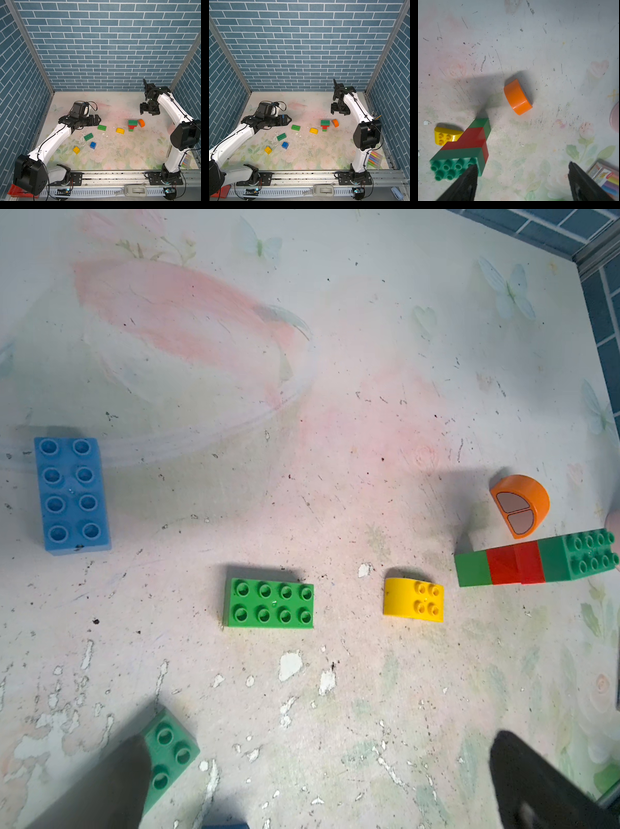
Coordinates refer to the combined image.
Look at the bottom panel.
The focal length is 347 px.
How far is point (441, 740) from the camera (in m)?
0.322
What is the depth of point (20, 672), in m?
0.199
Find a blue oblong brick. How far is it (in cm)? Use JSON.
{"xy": [73, 493], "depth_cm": 20.6}
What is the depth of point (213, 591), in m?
0.252
